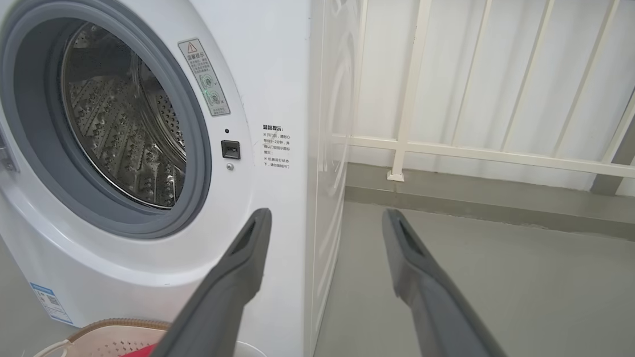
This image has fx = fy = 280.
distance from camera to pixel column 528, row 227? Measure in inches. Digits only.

41.6

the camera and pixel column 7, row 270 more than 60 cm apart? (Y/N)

Y

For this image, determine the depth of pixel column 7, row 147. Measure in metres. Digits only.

0.422

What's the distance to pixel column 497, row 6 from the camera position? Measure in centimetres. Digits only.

103.1

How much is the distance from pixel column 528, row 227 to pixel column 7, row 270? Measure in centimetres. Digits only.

175.5

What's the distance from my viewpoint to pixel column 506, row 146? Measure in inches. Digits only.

44.2

